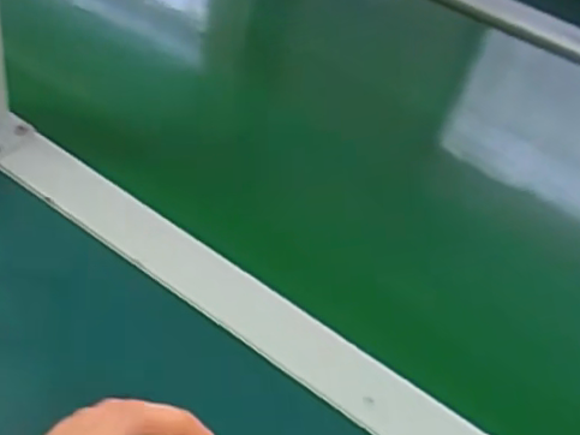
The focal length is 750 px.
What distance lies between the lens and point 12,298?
1.410 ft

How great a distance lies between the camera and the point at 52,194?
498 mm

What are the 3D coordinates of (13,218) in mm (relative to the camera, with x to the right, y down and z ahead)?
(-180, 0, 463)

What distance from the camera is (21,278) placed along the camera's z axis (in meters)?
0.44

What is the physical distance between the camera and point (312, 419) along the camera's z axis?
0.41 metres

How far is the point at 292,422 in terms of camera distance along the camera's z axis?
16.21 inches

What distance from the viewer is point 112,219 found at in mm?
493

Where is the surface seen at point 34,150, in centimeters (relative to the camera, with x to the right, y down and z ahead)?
(-18.3, -4.7, 50.9)

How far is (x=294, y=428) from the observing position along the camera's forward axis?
410 mm

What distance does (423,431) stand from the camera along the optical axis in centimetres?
42.3

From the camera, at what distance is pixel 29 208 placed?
0.47m

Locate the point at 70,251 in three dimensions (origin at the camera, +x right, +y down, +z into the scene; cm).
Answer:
(-13.9, 2.1, 45.3)
